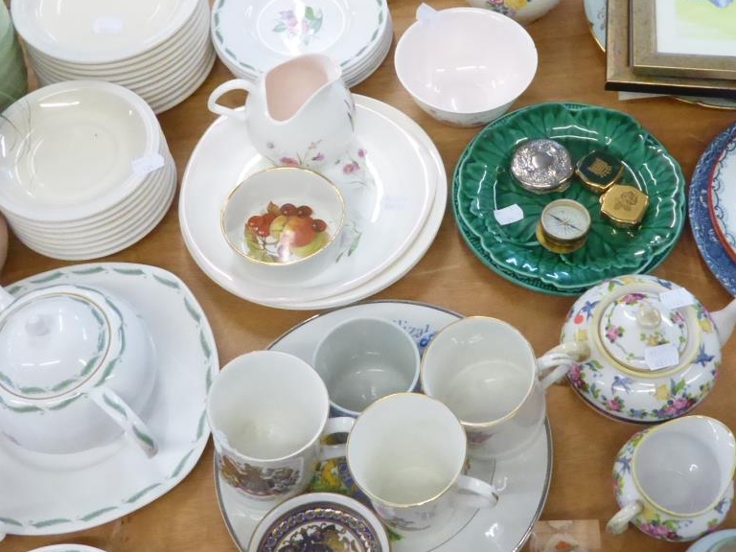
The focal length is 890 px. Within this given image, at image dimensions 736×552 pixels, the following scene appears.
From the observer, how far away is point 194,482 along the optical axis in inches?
37.2

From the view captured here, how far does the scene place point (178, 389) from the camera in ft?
3.23

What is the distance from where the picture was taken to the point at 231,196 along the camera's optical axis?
1053 millimetres

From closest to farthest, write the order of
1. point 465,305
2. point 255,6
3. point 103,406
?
point 103,406, point 465,305, point 255,6

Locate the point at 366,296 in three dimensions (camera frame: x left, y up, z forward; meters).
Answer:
(0.00, -0.02, 1.01)

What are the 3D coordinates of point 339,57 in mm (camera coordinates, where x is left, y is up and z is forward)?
(36, 286, 1163)

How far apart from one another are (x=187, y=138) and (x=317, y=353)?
410 millimetres

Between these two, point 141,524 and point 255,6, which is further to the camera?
point 255,6

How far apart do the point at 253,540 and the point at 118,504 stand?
17 centimetres

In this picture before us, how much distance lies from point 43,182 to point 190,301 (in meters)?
0.24

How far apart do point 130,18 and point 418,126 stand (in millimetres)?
416

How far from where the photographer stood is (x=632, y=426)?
3.08 ft

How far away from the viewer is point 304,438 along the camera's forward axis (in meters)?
0.88

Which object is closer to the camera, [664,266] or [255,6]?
[664,266]

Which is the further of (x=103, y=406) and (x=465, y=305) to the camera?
(x=465, y=305)

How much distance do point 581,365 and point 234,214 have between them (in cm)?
44

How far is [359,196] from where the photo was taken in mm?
1082

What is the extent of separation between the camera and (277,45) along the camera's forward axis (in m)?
1.21

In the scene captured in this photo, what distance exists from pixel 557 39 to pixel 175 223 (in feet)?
1.87

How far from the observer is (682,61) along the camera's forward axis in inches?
40.7

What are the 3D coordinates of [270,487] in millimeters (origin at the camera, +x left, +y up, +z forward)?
(90, -197, 847)

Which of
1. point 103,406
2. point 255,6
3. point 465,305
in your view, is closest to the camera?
point 103,406

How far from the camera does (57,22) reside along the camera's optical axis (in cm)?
120
